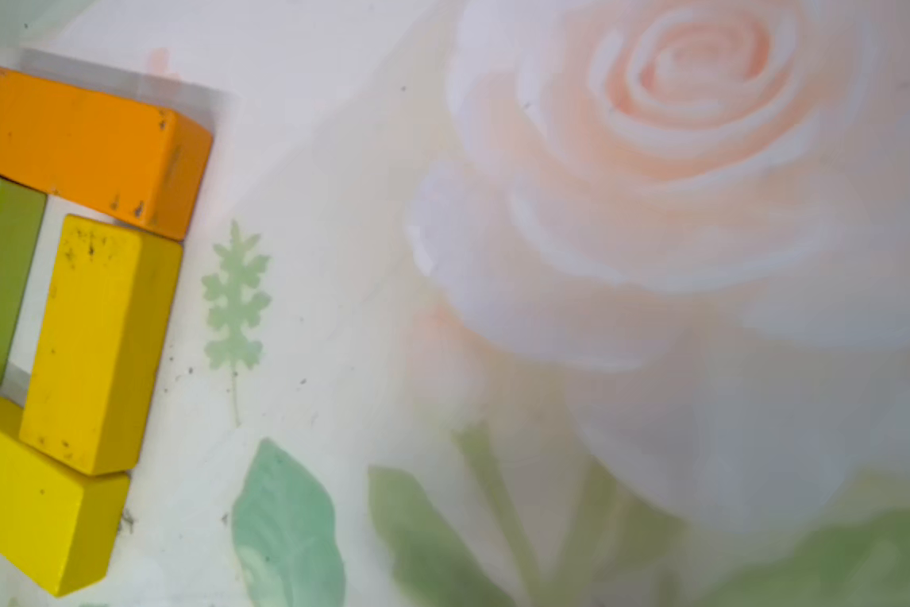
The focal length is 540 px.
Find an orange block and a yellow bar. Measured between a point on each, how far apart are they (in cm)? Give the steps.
Orange block: pixel (81, 144), depth ≈ 14.2 cm
Yellow bar: pixel (21, 497), depth ≈ 14.5 cm
Gap across the image ≈ 9.0 cm
Depth gap = 14.5 - 14.2 = 0.3 cm
Straight-line distance = sqrt(gap across the image^2 + depth gap^2) = sqrt(9.0^2 + 0.3^2) = 9.0 cm
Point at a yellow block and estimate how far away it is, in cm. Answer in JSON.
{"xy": [101, 338], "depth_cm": 13.6}
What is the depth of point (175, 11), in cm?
14.9
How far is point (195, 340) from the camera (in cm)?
14.3
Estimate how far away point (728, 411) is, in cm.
9.7
